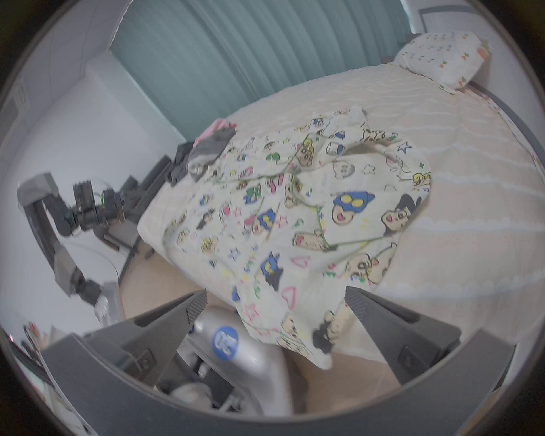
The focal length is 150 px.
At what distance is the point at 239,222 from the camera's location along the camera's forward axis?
28.5 cm

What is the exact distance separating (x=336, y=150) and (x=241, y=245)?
0.242 metres

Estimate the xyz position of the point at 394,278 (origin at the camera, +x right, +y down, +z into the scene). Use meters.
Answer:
(0.132, 0.065, 0.123)

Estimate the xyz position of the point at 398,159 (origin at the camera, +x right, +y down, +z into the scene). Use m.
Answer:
(0.203, -0.095, 0.182)

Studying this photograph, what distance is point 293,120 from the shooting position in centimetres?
44.4

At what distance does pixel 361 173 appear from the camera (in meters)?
0.200

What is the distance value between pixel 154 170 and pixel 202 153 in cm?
213.5

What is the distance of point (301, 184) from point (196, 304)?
0.225 m

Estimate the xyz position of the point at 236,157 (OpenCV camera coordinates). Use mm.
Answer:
(-120, -202, 464)

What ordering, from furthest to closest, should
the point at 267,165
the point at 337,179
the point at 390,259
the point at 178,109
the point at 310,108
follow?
the point at 178,109 > the point at 310,108 > the point at 267,165 > the point at 337,179 > the point at 390,259

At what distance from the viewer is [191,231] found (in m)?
0.359

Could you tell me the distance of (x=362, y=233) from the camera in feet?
0.515

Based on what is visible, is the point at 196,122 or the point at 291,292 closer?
the point at 291,292

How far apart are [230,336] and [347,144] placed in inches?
21.19

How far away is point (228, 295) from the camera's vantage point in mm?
224

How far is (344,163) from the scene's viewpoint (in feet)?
0.760

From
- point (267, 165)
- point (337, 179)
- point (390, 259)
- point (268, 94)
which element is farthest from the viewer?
point (268, 94)

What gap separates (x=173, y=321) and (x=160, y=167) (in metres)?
2.768

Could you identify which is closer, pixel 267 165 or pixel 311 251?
pixel 311 251

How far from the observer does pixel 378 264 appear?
0.136 m

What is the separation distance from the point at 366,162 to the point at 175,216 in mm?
584

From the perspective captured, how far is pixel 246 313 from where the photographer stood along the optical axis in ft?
0.610

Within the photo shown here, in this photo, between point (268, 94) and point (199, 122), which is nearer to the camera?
point (268, 94)
